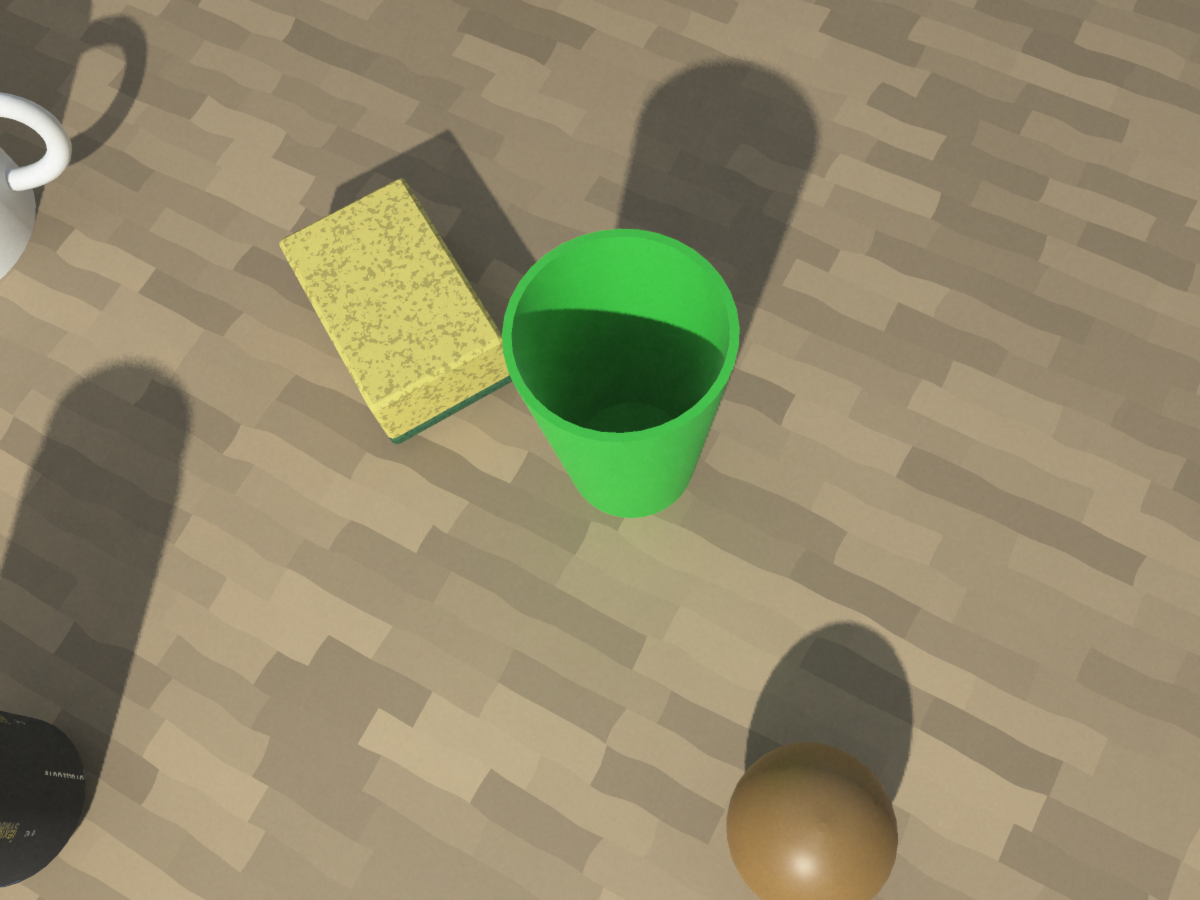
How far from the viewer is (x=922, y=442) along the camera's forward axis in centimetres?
44.0

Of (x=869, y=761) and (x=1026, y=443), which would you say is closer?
(x=869, y=761)

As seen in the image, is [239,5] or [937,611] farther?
[239,5]

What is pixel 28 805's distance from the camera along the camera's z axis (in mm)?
369

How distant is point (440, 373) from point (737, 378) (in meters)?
0.12

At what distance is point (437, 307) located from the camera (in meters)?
0.43

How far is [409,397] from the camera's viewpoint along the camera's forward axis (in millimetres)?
424

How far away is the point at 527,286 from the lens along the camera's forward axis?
1.137 ft

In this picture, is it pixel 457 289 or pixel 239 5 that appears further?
pixel 239 5

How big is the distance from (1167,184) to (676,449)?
0.28 metres

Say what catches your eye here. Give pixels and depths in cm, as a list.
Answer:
- ball [811, 826]: 33.8 cm

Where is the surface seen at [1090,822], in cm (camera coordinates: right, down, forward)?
(17.5, 13.3, 38.6)

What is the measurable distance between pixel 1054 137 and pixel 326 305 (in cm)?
33.0

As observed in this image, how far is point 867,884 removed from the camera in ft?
1.12

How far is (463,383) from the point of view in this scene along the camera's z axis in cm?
43.8

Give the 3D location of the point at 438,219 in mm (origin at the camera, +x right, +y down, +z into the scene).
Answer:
(-74, -105, 492)

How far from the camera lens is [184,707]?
42.0 cm

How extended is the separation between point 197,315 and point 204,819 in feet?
0.70
